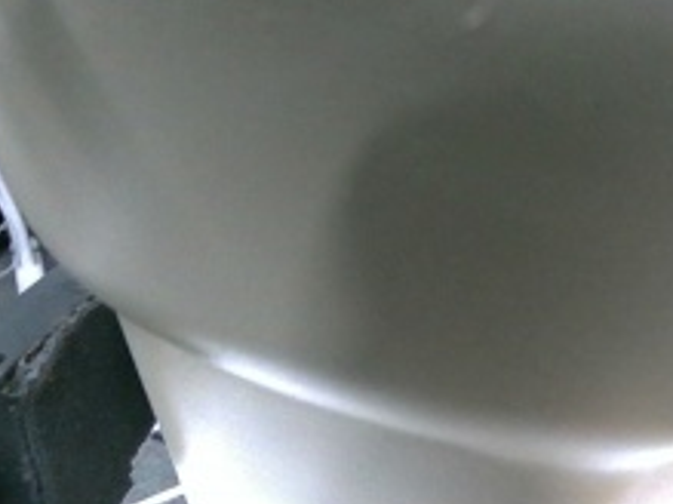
- Which one is less deep in the scene, the spot at pixel (634, 38) or the spot at pixel (29, 459)?
- The spot at pixel (634, 38)
- Find the distance between the spot at pixel (219, 127) and the camera. (in millimetres)
- Approximately 47 mm
- What's the camera depth reading for the spot at pixel (545, 232) in millimetres?
- Approximately 44 mm
- Measure the straight-line distance from the spot at pixel (115, 487) to the spot at pixel (637, 358). (in millimetres)
- Approximately 69 mm
- Depth-wise, the spot at pixel (637, 358) or the spot at pixel (26, 493): which comes first?
- The spot at pixel (637, 358)
- Please determine how far apart the spot at pixel (219, 127) and the spot at pixel (29, 459) are. (in millimetres)
- Approximately 49 mm
